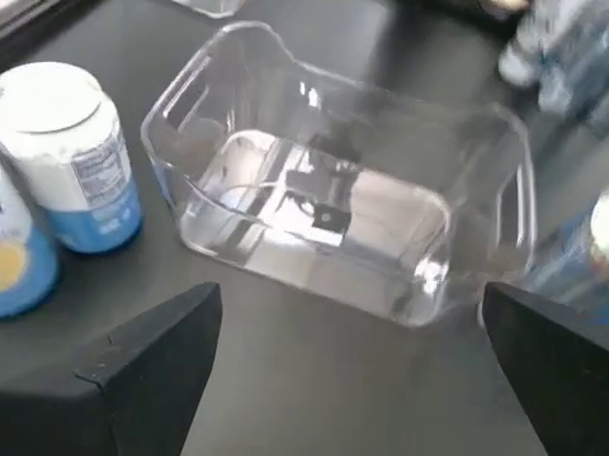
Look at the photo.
Q: what depth is the point at (204, 291) at
Roughly is fine. Say it as you would aloud.
A: One hundred two millimetres.
Q: Which of these is closer to the viewer: the point at (165, 128) or the point at (582, 269)?
A: The point at (582, 269).
Q: Distance, the point at (171, 412) to the point at (34, 88)? Roughly is fine. Say it as you would aloud.
A: Two hundred twenty millimetres.
Q: Does the point at (34, 88) appear deeper in the image than the point at (163, 133)?
A: No.
Q: Along the viewing direction, how far away is the point at (171, 412)? Roughly is fine. Say it as you would aloud.
A: Eighty-three millimetres.
Q: Let me know the depth of the point at (379, 319). Roughly is fine. Say it as you would aloud.
A: Three hundred twenty millimetres.
